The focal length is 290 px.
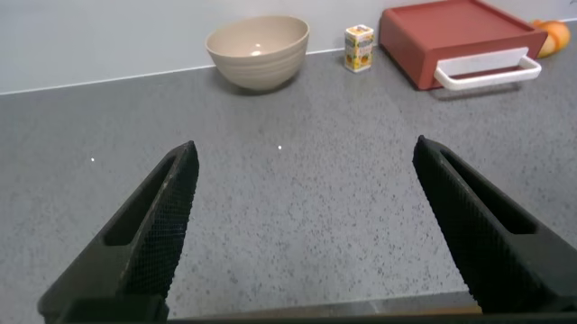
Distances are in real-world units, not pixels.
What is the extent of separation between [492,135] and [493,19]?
0.27m

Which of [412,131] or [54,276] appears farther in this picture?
[412,131]

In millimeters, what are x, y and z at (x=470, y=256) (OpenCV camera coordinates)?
(58, 29, 89)

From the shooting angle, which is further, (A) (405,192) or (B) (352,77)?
(B) (352,77)

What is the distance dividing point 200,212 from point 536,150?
0.46m

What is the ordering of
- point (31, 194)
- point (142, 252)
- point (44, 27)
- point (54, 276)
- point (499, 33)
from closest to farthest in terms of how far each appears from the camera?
point (142, 252) < point (54, 276) < point (31, 194) < point (499, 33) < point (44, 27)

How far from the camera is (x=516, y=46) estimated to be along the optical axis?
474mm

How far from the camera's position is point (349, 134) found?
0.46 meters

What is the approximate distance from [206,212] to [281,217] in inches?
3.90

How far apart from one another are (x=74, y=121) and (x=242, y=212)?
1.521 ft

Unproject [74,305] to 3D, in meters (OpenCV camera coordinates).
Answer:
(-0.046, 0.032, 0.063)

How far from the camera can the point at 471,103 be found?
0.48m

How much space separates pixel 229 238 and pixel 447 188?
11.31 inches

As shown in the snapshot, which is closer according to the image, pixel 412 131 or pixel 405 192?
pixel 405 192

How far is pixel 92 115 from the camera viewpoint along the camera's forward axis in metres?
0.60

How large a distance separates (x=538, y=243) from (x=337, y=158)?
1.148ft

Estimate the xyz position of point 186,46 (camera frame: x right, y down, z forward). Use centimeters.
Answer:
(-22.4, -26.6, 67.1)

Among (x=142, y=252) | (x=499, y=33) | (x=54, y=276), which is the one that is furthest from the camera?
(x=499, y=33)

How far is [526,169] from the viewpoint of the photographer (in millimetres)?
371

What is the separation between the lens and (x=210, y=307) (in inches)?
11.45

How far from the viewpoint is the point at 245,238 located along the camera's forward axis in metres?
0.34

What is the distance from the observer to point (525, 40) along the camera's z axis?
0.47 m

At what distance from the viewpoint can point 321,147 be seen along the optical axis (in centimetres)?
44.5
